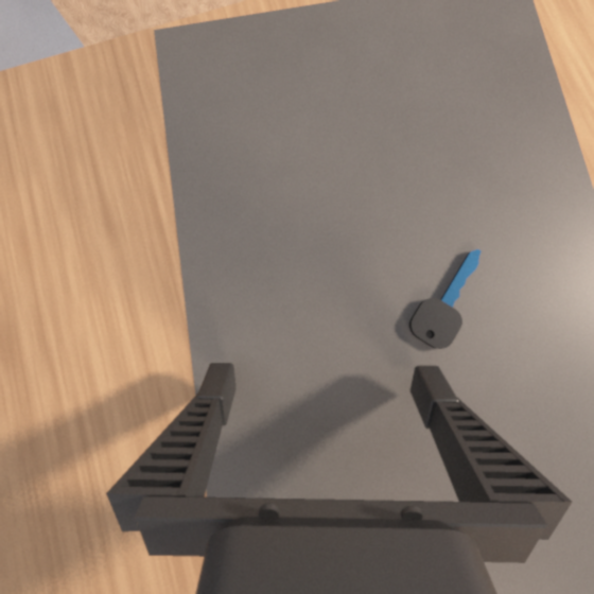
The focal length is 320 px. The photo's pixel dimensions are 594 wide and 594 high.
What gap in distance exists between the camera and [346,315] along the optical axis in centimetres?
15.2

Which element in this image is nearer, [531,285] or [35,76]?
[531,285]

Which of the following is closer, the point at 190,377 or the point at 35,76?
the point at 190,377

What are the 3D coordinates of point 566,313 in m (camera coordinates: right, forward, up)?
(0.126, 0.150, -0.008)

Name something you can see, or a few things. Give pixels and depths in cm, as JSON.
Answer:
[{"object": "key", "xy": [443, 310], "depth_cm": 14.8}]

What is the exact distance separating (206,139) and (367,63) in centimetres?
9.5

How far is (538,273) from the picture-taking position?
0.503 feet

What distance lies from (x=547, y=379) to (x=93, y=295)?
0.216m

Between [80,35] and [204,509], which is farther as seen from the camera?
[80,35]

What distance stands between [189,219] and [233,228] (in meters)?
0.023

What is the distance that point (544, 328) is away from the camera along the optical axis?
0.491 feet

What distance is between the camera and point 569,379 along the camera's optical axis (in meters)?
0.146

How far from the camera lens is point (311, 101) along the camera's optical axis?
169mm

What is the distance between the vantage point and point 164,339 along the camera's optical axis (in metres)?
0.152

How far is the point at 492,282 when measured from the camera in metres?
0.153

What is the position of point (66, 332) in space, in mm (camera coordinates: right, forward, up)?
(-110, 154, -17)

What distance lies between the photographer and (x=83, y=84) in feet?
0.567

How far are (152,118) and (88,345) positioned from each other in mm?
120
